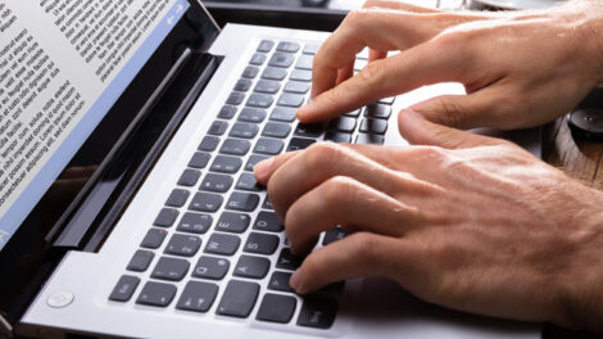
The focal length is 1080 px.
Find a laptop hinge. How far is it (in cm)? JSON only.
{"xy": [135, 153], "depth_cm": 97.4}
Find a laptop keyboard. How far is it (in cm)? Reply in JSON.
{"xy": [237, 209], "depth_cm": 90.9}
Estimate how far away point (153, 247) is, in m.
0.877
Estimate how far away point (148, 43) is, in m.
1.050
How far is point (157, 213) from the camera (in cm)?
90.7
